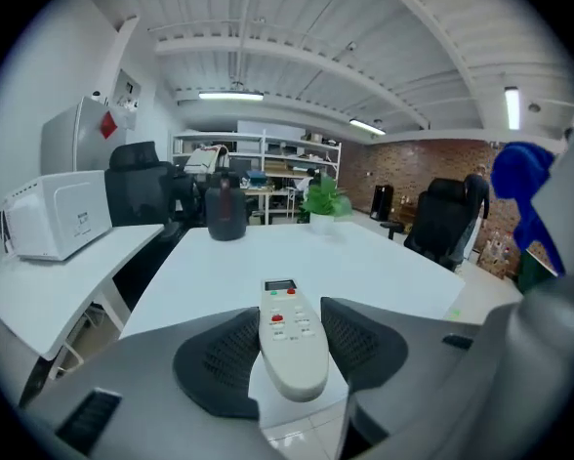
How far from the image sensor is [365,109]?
2732mm

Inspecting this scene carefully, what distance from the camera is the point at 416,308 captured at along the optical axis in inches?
8.54

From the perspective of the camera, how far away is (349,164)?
207.67 inches

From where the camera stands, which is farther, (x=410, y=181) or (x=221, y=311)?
(x=410, y=181)

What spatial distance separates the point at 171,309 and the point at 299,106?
4.104 metres

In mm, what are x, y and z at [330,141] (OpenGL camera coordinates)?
(1071, 2205, -3239)

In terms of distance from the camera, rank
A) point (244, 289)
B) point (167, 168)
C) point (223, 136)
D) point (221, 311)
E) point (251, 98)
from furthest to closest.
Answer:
point (223, 136) → point (251, 98) → point (167, 168) → point (244, 289) → point (221, 311)

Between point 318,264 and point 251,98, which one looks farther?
point 251,98

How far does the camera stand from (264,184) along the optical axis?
2587mm

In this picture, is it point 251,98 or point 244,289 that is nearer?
point 244,289

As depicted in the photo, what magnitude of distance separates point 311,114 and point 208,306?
450.9cm

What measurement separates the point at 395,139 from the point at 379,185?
1.511 meters

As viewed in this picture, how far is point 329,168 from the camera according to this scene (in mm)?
4223

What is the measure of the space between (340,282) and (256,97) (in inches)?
123.75

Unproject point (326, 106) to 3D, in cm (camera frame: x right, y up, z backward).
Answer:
(98.2, 309.0, -298.1)

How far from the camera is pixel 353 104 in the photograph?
8.666 feet

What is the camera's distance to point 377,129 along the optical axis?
296.9cm

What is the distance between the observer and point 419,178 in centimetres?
293.0

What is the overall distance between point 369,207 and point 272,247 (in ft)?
16.736

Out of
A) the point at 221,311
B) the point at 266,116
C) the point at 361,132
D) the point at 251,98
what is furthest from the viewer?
the point at 361,132

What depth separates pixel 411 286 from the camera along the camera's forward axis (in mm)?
280

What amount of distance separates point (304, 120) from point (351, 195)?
3.269 m

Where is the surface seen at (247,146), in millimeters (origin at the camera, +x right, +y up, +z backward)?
(-1348, 2817, -4525)
